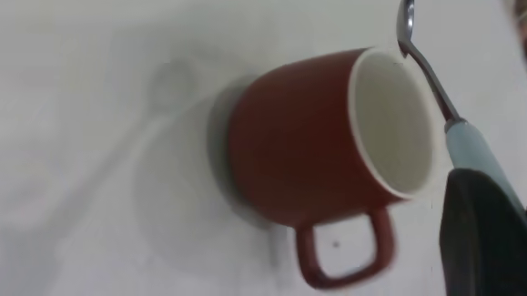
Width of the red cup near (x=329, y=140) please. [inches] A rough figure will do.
4 inches, roughly.
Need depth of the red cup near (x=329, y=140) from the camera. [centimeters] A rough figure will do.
Approximately 25 centimeters.
